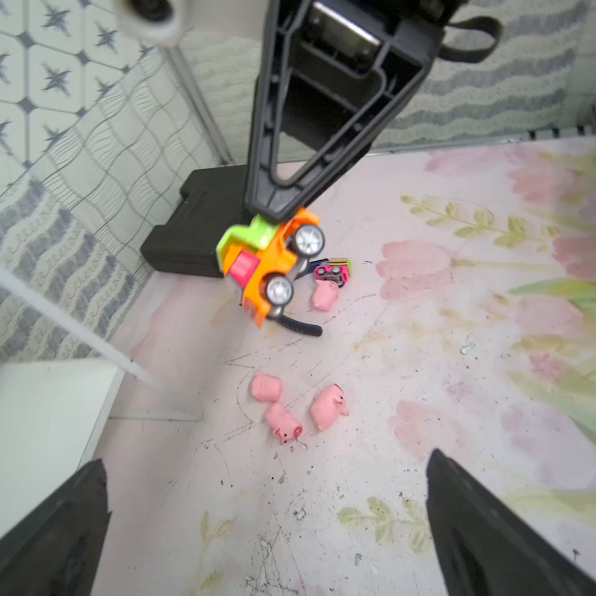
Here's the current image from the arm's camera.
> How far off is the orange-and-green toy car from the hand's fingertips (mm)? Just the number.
70
